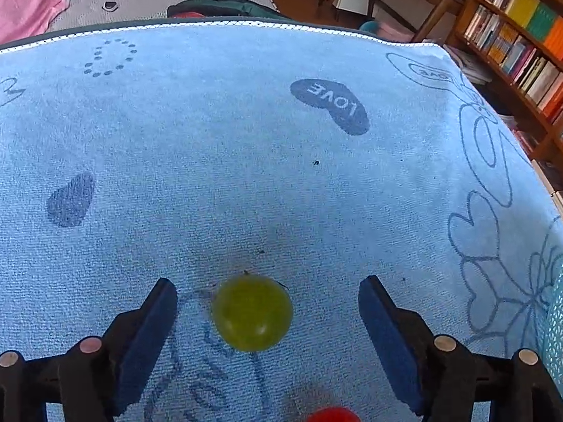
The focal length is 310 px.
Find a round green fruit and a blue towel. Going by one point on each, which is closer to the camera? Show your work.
Round green fruit: at (252, 309), depth: about 12.2 cm
Blue towel: at (41, 179), depth: about 15.8 cm
Comparison: 12.2 < 15.8
Answer: round green fruit
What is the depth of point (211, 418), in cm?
11.4
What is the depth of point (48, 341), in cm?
11.2
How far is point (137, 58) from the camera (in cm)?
25.3
